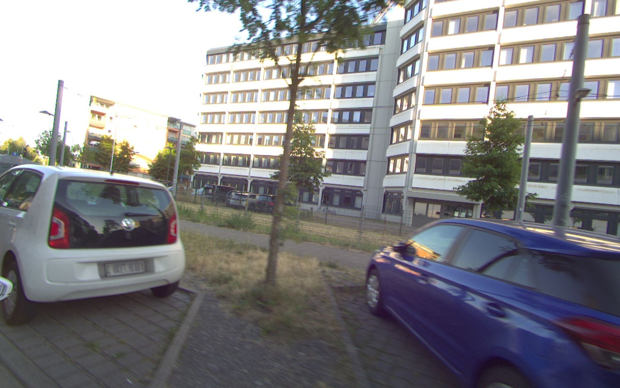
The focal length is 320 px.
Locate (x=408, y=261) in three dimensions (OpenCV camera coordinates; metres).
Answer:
(1.07, 0.62, 3.52)

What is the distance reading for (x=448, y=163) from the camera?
29395 millimetres

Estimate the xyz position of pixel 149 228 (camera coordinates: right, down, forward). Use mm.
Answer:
(-1783, 277, 3515)

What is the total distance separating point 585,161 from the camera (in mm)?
24811

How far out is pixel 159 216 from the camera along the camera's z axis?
3766mm

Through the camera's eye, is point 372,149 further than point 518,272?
Yes

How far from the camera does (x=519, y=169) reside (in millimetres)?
17703

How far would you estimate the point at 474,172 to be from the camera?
1896 cm

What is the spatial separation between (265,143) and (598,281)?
154 feet

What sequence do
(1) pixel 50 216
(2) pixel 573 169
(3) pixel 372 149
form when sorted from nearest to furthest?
(1) pixel 50 216 < (2) pixel 573 169 < (3) pixel 372 149

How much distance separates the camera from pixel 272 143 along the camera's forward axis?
46270mm

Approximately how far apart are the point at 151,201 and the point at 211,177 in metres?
51.5

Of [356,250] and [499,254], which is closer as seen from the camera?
[499,254]

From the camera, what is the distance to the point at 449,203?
97.2ft

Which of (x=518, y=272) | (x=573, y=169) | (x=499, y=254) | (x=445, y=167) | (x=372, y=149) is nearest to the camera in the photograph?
(x=518, y=272)

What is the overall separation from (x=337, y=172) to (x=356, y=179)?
9.75 ft

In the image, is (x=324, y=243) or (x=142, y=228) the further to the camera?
(x=324, y=243)

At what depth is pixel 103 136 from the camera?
6409 centimetres

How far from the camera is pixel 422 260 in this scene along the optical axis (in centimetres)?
327

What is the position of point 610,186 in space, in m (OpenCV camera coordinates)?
(22.49, -1.17, 23.95)

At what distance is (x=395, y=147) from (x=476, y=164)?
1362cm

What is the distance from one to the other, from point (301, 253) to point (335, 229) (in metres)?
10.9

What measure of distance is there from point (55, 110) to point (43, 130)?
60.8 m
